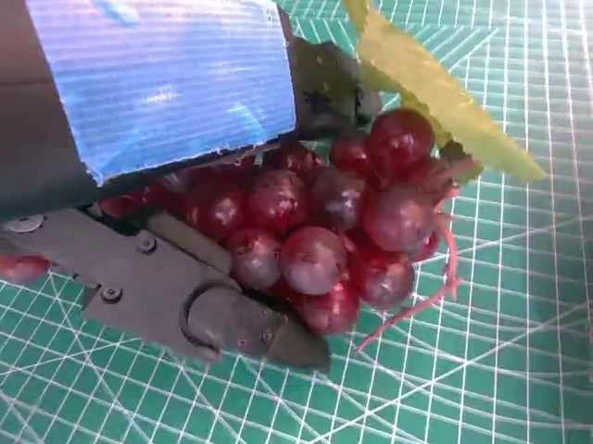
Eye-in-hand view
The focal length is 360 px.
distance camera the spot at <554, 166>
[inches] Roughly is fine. I'd estimate 7 in.
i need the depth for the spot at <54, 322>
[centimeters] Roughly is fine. 17 cm from the camera.
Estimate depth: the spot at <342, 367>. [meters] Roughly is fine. Estimated at 0.14 m.
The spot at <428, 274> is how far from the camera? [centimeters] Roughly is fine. 16 cm, roughly.
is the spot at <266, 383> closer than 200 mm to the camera Yes
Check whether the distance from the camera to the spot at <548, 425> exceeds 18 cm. No
